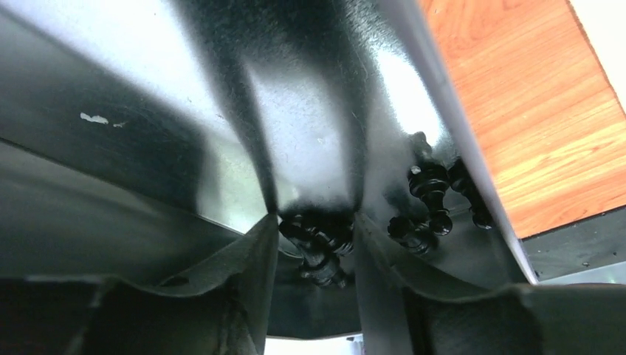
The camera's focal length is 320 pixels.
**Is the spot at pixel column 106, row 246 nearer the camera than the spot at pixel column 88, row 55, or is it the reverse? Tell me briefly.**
It looks like the spot at pixel column 88, row 55 is nearer.

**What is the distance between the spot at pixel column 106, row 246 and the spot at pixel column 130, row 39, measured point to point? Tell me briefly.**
The distance is about 6.7 centimetres.

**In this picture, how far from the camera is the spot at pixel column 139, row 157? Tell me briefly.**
10.3 centimetres or so.

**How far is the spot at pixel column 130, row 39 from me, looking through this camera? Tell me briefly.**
Depth: 7.1 centimetres.

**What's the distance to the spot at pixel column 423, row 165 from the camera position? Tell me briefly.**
Close to 11.8 centimetres.

